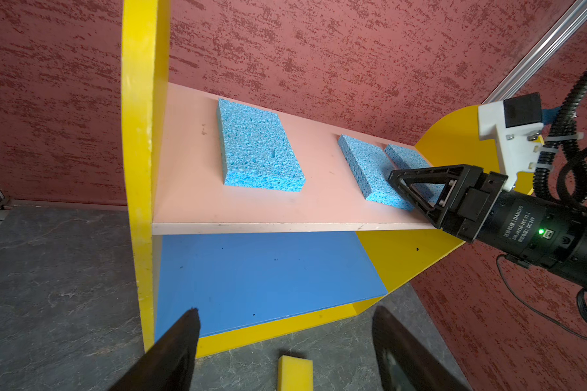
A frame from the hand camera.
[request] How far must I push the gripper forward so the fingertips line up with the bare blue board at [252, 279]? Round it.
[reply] about 25 cm
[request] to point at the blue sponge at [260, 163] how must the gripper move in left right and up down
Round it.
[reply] left 2 cm, then up 2 cm
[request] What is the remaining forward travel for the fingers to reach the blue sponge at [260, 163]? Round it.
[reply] about 13 cm
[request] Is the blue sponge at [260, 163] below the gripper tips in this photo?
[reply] no
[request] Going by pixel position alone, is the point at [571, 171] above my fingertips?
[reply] yes
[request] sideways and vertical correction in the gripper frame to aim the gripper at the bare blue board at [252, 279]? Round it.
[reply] left 6 cm, then down 24 cm
